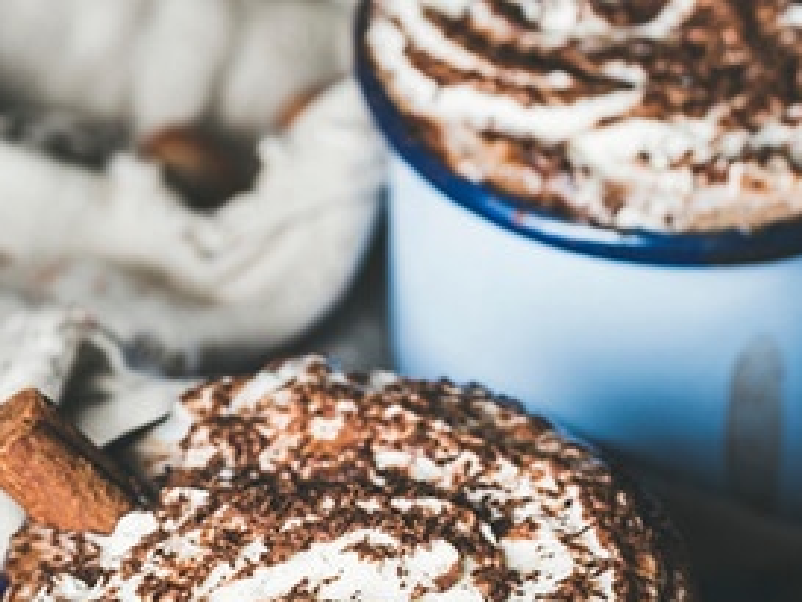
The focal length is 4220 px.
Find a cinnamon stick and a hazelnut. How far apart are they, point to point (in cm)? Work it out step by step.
Cinnamon stick: pixel (51, 465), depth ≈ 52.0 cm
Hazelnut: pixel (201, 162), depth ≈ 67.7 cm
Gap in the image plane ≈ 5.0 cm
Depth gap = 67.7 − 52.0 = 15.7 cm
Distance = √(gap in the image plane² + depth gap²) = √(5.0² + 15.7²) = 16.5 cm
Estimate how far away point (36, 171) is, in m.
0.660
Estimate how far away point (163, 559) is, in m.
0.522
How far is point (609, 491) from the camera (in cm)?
53.4
